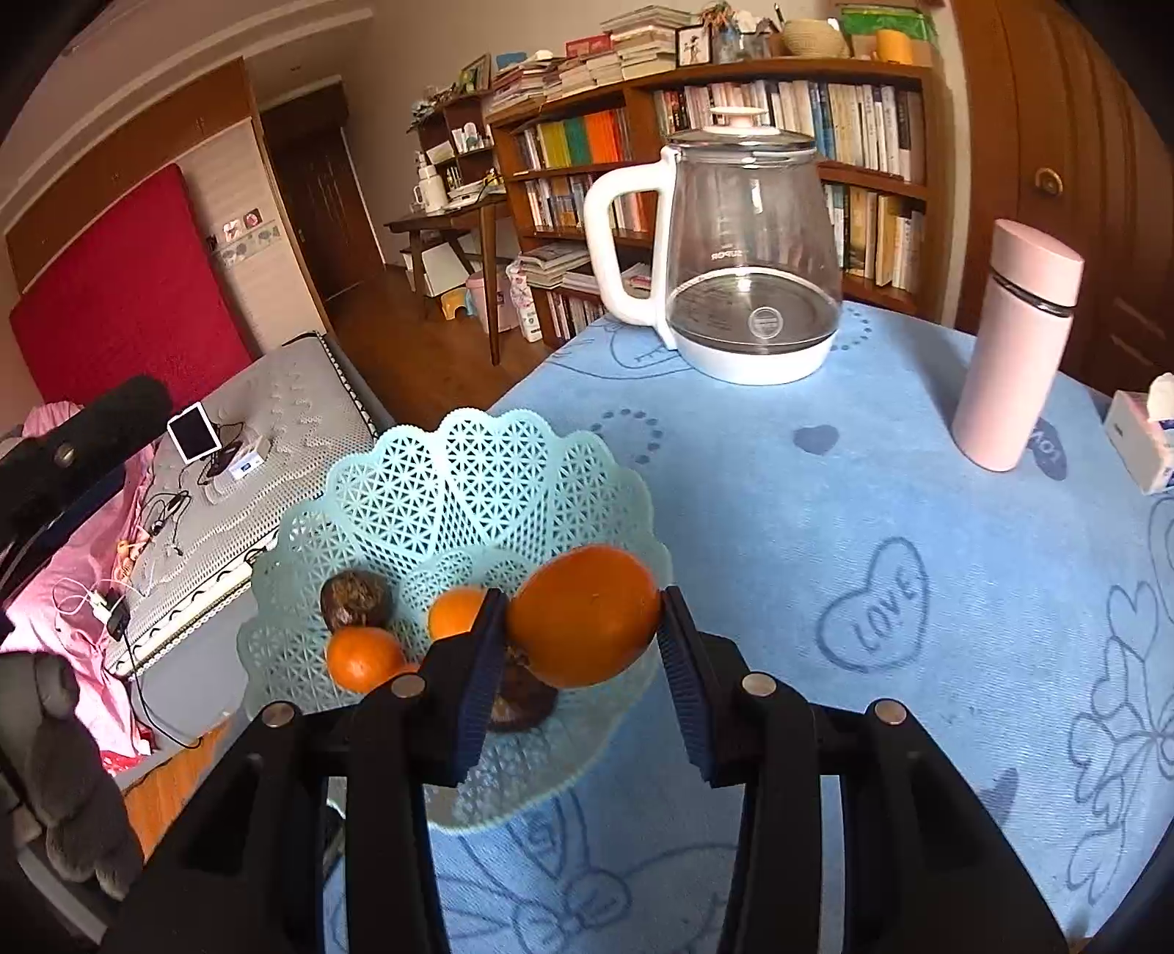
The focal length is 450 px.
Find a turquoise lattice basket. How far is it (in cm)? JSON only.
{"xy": [483, 498], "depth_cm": 25.6}
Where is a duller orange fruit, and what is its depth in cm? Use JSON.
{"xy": [585, 614], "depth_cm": 10.2}
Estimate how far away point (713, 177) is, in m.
0.239
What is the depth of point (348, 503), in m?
0.241
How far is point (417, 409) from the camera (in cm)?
192.2
